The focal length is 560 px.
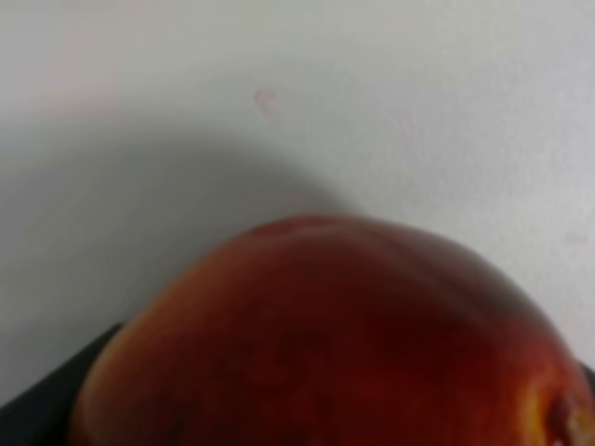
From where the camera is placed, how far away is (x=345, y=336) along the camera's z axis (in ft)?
0.254

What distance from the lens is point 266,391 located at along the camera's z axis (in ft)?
0.242

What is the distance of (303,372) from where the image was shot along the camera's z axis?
2.96 inches

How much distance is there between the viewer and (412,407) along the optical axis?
0.072 metres

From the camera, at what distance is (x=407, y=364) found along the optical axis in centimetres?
7.5

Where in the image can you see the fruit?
[326,344]

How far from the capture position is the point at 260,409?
73 mm
